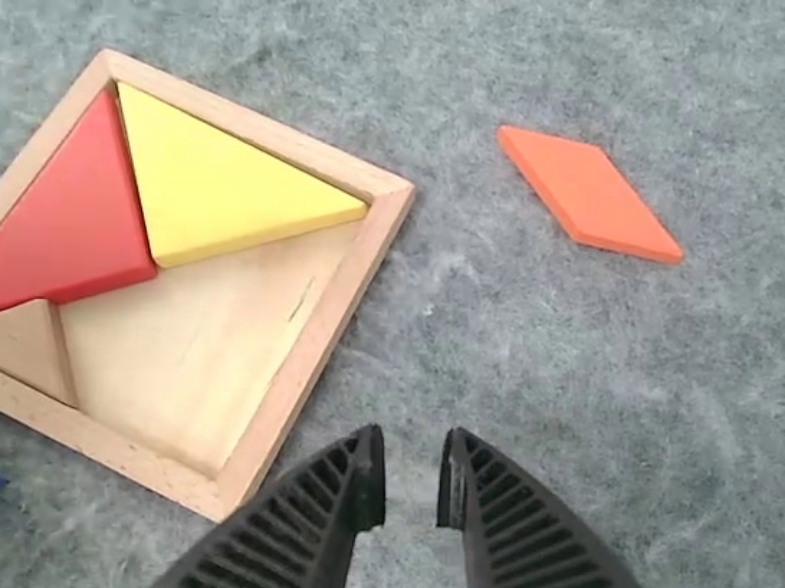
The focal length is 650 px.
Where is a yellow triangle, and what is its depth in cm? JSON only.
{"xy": [216, 186], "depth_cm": 21.5}
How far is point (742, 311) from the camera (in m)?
0.217
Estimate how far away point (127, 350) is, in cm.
20.5
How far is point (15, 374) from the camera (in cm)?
19.6
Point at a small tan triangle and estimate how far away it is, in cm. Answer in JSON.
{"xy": [22, 345], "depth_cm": 19.8}
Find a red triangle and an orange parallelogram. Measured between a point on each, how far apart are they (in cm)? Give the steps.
Red triangle: at (66, 232), depth: about 20.8 cm
Orange parallelogram: at (590, 193), depth: about 22.2 cm
Gap across the image: about 17.1 cm
Depth gap = 22.2 - 20.8 = 1.4 cm
Straight-line distance = sqrt(gap across the image^2 + depth gap^2) = sqrt(17.1^2 + 1.4^2) = 17.2 cm
